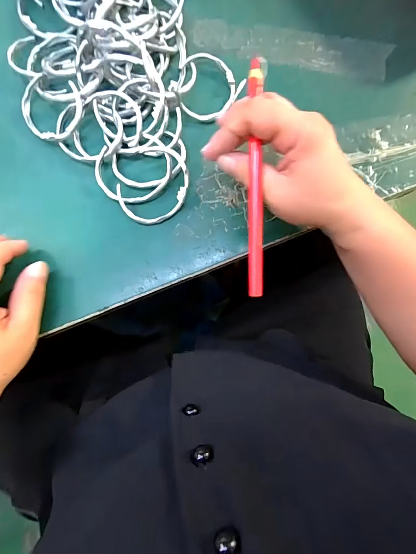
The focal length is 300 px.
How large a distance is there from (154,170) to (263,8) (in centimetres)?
21.1

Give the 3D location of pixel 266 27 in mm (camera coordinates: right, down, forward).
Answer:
(61, -257, 313)

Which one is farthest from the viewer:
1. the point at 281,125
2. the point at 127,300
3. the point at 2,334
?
the point at 127,300

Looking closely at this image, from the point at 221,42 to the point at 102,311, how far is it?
292 millimetres

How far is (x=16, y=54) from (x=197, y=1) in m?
0.189

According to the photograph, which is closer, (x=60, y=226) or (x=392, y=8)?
(x=60, y=226)

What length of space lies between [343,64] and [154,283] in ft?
0.947

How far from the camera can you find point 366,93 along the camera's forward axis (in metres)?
0.303

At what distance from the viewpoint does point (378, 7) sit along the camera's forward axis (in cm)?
31.6

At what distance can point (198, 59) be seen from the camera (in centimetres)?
30.0

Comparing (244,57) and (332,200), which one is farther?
(244,57)

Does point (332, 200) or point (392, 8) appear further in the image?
point (392, 8)

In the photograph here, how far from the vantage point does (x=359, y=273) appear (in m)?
0.253

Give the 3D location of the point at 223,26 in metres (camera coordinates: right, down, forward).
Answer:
(0.016, -0.258, 0.313)

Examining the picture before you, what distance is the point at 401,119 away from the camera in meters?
0.299

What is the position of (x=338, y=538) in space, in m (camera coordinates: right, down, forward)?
(0.065, 0.130, 0.151)

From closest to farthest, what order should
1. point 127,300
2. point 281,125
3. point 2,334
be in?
point 281,125 → point 2,334 → point 127,300

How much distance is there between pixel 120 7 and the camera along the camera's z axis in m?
0.284

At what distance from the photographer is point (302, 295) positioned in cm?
44.8

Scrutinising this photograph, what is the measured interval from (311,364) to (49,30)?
1.404 feet

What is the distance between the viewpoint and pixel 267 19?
0.314m

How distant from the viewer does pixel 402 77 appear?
0.305 metres
